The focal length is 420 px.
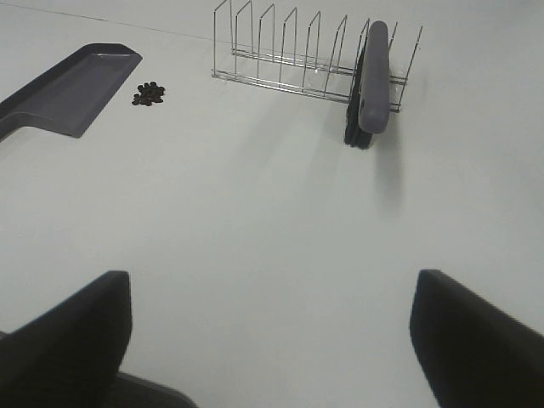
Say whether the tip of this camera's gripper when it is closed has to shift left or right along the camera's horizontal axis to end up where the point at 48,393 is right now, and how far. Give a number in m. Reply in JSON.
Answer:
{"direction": "left", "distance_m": 0.040}

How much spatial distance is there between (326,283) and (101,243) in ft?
0.764

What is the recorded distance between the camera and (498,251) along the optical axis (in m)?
0.457

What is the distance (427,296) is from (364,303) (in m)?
0.310

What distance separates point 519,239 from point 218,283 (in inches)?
12.99

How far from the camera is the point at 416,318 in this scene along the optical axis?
0.119 m

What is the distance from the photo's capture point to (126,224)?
45.8 centimetres

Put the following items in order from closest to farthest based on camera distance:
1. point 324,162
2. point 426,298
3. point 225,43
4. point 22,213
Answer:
point 426,298
point 22,213
point 324,162
point 225,43

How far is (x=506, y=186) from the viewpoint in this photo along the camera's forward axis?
0.526 meters

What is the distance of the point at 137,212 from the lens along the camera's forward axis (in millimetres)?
471

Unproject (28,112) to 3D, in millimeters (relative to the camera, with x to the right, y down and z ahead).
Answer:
(-327, -103, 576)

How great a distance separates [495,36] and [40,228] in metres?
0.818

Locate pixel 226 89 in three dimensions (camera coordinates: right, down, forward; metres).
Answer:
(-0.069, -0.152, 0.648)

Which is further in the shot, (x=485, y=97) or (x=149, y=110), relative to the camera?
(x=485, y=97)

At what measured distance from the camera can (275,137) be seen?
0.575 m

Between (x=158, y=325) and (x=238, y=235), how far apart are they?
0.122 m

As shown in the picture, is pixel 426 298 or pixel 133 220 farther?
pixel 133 220

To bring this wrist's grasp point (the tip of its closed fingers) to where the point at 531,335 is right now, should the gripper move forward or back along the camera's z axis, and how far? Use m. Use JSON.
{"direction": "back", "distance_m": 0.036}

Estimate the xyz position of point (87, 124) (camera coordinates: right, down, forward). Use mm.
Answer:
(-246, -86, 570)

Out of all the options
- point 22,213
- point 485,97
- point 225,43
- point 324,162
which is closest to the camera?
point 22,213

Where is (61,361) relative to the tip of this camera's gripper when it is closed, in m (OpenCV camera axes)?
(-0.040, 0.002, -0.038)

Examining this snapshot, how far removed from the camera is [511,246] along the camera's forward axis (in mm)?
461

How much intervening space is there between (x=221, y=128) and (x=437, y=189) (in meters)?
0.289

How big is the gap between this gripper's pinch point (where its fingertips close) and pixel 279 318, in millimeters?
284

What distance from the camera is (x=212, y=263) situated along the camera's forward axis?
429 mm

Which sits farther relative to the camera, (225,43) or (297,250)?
(225,43)

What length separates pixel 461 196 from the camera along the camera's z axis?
51.1 cm
